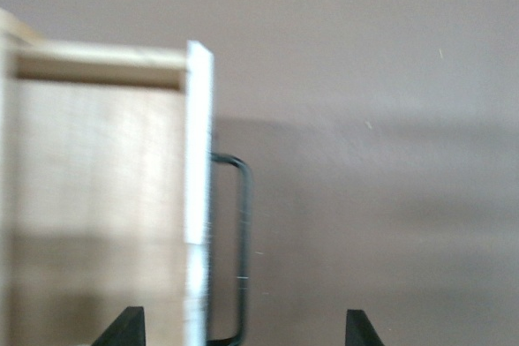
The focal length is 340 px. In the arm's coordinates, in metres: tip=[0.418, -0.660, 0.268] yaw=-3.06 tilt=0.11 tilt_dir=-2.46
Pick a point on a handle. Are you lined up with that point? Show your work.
Handle: pixel (239, 258)
Where the gripper would land: (240, 244)
Offset right in the image ≈ -0.001 m
Offset up in the image ≈ -0.018 m
Image right, in the arm's axes = (cos(yaw), sin(yaw)) = (cos(-3.06), sin(-3.06)) = (-0.997, -0.082)
Image up, in the arm's axes = (-sin(yaw), cos(yaw)) = (0.082, -0.997)
Move = offset right · image right + offset up · image up = -0.001 · (-0.997, -0.082) + (-0.018) · (0.082, -0.997) = (0.000, 0.018) m
Target = tip + move = (0.418, -0.660) + (0.000, 0.018) = (0.418, -0.642) m
Distance to move = √(0.000² + 0.018²) = 0.018 m
Lined up (within 0.02 m)? 0.018 < 0.02, so yes
